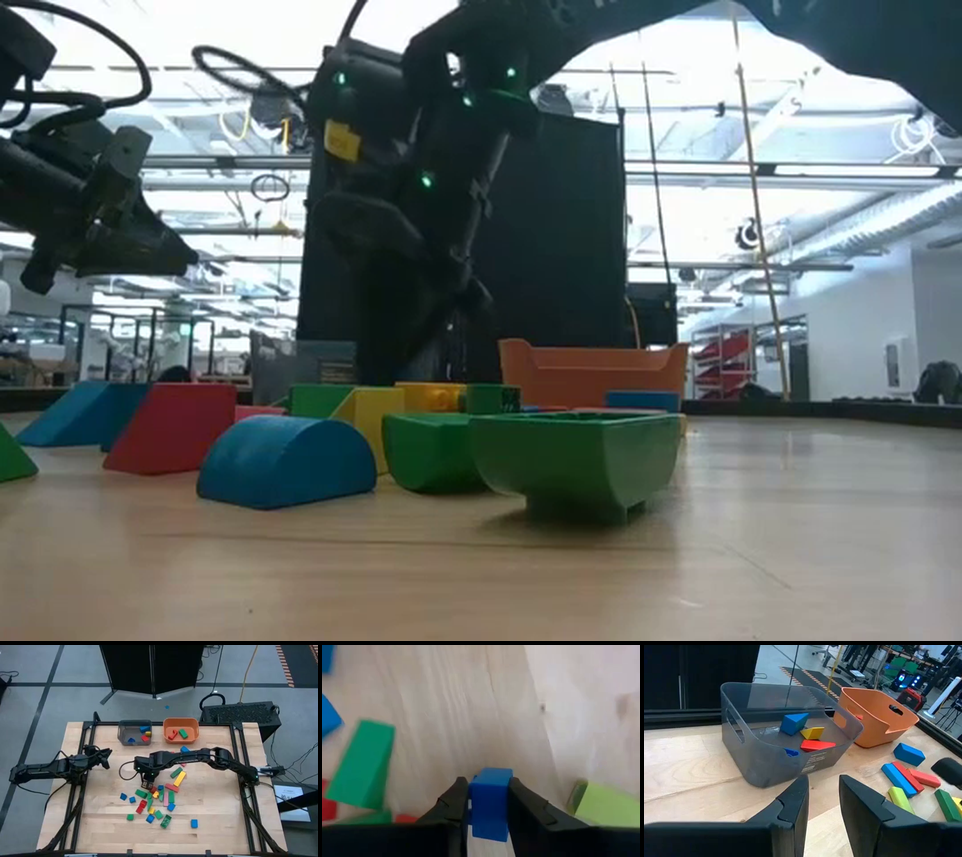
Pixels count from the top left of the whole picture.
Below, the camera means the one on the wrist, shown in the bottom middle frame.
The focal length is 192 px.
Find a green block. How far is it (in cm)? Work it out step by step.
Location: (362, 771)
Endpoints: (353, 805), (367, 720)
Size in pixels = sqrt((367 - 353)^2 + (805 - 720)^2) = 86 px
Real size: about 6.0 cm
Distance from the camera = focal length * real size / size in pixels = 192 * 6.0 / 86 = 13.4 cm
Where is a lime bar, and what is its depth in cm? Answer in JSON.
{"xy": [613, 805], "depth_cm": 11.2}
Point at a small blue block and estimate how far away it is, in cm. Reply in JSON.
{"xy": [489, 799], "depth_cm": 9.2}
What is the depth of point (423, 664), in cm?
13.8
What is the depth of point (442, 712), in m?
0.137
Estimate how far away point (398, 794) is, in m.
0.143
